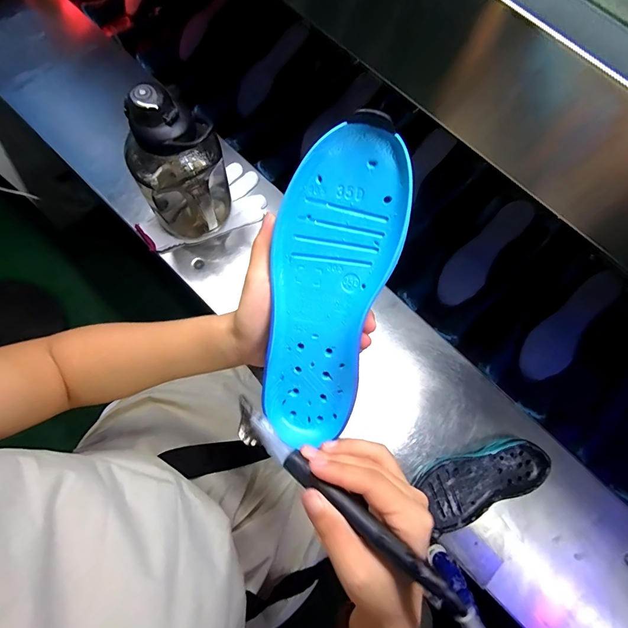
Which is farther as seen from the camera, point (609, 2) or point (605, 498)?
point (605, 498)

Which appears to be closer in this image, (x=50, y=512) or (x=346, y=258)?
(x=50, y=512)

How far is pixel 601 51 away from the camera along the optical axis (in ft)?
0.679

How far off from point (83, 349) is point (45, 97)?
26.45 inches

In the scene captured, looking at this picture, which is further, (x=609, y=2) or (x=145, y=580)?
(x=609, y=2)

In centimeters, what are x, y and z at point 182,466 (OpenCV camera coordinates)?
(-13.9, 16.1, 37.7)

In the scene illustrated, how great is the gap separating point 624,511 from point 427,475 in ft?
1.024

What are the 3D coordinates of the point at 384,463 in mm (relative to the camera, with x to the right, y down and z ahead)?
(48, 103, 245)

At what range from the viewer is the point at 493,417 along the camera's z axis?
56.1cm

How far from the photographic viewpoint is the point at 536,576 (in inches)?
19.73

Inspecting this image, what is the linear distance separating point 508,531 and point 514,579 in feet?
0.194

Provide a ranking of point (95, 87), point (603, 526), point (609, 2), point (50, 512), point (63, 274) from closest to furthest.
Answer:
1. point (50, 512)
2. point (609, 2)
3. point (603, 526)
4. point (95, 87)
5. point (63, 274)

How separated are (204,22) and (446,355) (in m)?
0.867

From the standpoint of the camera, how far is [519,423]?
56.2cm

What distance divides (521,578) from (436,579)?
0.443 meters

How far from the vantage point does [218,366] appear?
0.312m

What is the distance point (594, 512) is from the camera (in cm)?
53.7

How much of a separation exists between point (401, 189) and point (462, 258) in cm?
46.9

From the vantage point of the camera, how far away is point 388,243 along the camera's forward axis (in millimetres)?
254

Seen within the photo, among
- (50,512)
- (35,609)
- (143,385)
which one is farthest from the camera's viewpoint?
(143,385)

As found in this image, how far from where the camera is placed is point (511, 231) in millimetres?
639

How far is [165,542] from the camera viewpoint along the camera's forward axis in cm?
23.8

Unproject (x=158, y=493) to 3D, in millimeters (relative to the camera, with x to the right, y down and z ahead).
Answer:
(-118, 136, 269)
